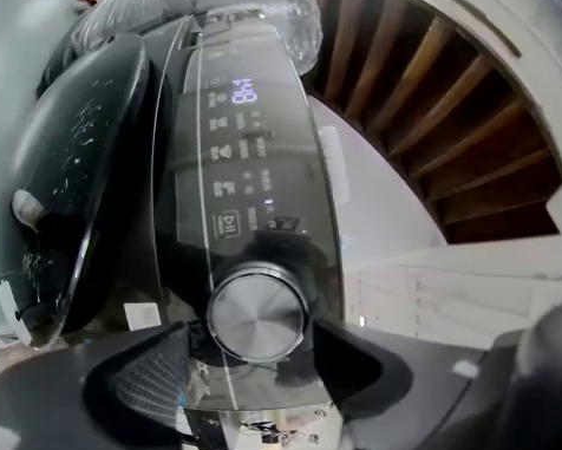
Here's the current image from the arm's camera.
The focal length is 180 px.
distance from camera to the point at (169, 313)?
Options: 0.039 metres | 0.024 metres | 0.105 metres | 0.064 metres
0.105 metres
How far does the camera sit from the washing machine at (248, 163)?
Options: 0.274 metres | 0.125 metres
0.125 metres
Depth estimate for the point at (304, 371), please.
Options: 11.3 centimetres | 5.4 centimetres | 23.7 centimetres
11.3 centimetres
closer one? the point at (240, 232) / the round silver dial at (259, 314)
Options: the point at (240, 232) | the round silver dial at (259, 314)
the round silver dial at (259, 314)
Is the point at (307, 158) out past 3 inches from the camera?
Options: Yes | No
Yes
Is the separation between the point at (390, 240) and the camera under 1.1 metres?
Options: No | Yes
No
